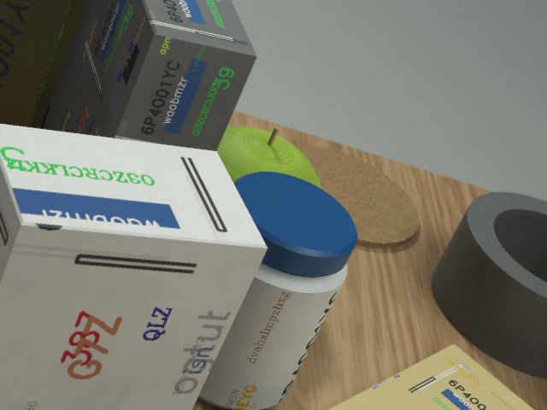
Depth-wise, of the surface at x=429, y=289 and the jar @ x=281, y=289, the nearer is the jar @ x=281, y=289.
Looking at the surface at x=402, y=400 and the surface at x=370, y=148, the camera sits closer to the surface at x=402, y=400.
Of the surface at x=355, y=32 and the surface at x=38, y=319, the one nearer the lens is the surface at x=38, y=319.
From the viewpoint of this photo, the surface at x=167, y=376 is 56 centimeters away.
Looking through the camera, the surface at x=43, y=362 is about 53 centimeters away.
